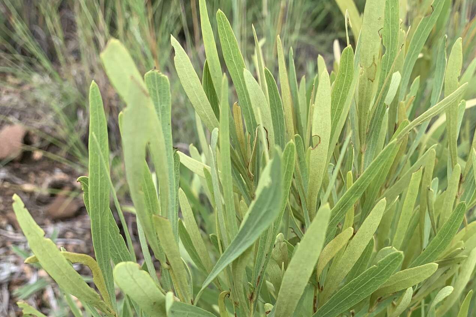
Operator: What's the camera's distance to the narrow green leaf at (252, 218)? Reply in plain English.
Robot: Roughly 13 inches.
